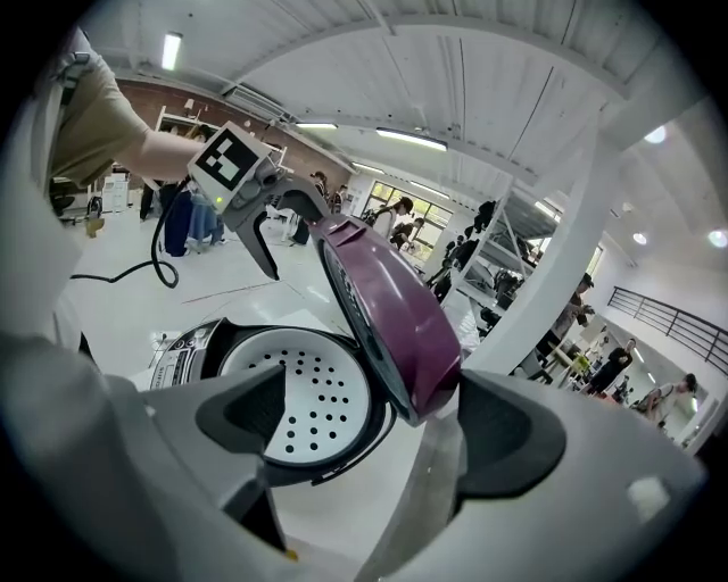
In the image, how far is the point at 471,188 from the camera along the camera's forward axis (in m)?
3.36

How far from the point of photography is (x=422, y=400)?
0.07m

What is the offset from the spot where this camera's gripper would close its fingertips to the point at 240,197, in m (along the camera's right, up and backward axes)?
(-0.145, 0.158, -0.054)

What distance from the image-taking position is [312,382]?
280mm

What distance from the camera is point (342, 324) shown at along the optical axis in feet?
6.64

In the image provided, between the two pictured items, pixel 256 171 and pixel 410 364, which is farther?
pixel 256 171

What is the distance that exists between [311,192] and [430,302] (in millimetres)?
234

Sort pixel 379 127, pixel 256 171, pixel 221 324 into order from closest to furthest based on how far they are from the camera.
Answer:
pixel 256 171
pixel 221 324
pixel 379 127

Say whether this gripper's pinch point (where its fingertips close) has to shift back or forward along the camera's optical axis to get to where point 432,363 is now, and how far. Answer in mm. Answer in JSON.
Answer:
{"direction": "back", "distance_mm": 37}

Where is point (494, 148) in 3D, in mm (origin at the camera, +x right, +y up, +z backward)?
(1754, 1934, -1677)

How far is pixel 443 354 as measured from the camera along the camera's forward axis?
0.232ft

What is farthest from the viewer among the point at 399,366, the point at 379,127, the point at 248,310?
the point at 379,127

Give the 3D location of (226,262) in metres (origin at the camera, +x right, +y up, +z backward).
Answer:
(-1.902, 0.321, -1.892)

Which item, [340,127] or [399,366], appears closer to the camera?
[399,366]

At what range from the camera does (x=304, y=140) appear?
12.259ft

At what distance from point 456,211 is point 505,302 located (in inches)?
164.93

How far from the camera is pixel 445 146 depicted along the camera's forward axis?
1837 mm

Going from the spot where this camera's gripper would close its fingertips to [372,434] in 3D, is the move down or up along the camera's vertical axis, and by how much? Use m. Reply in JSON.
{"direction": "down", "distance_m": 0.167}

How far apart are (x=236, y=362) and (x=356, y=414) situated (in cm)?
20.7

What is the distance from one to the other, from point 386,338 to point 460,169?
4.13m

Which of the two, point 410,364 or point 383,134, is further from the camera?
point 383,134

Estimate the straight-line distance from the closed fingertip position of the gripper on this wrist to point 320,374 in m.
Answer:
0.24

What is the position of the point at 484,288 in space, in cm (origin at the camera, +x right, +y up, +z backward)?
(124.3, -2.4, -164.9)

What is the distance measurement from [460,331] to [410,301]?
182.9cm

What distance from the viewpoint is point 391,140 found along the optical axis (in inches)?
115.14

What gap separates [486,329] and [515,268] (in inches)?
62.14

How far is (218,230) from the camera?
1.94 m
